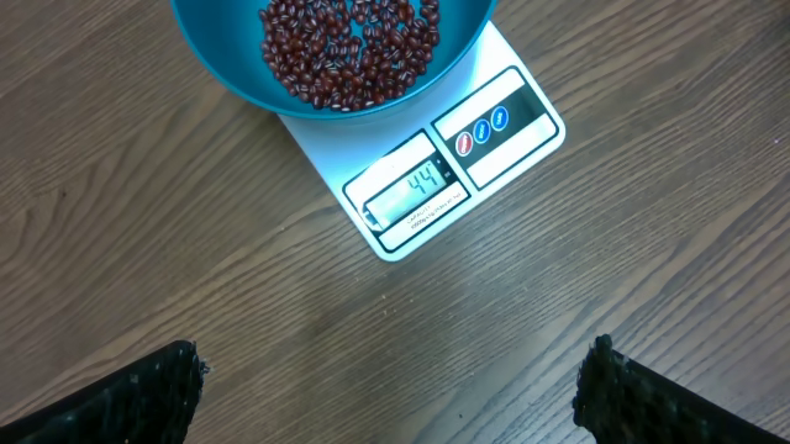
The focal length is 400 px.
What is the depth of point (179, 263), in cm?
29.3
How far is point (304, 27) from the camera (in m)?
0.251
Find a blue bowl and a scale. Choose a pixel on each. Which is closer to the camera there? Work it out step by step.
Blue bowl: pixel (220, 25), depth ≈ 22.5 cm
Scale: pixel (415, 160), depth ≈ 26.5 cm
Comparison: 22.5 < 26.5
Closer: blue bowl
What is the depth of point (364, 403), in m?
0.279
